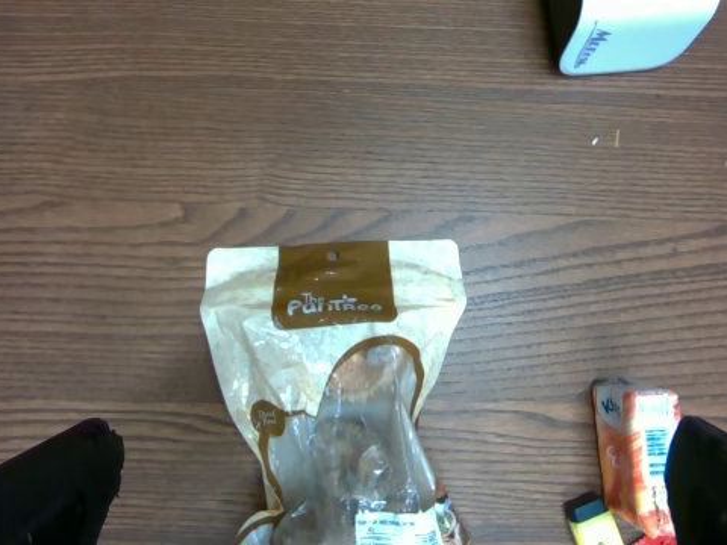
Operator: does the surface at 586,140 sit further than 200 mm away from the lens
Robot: yes
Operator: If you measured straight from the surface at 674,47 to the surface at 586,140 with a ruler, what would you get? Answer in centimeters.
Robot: The direct distance between the surface at 674,47 and the surface at 586,140 works out to 8.0 cm.
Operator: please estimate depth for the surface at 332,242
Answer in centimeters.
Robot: Along the camera's viewing axis, the surface at 332,242 is 31.4 cm out.
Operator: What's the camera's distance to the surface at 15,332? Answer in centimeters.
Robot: The depth of the surface at 15,332 is 29.8 cm.
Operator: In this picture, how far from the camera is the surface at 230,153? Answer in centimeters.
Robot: The surface at 230,153 appears at a camera distance of 32.1 cm.
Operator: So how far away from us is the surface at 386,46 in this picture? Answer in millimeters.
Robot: The surface at 386,46 appears at a camera distance of 338 mm.
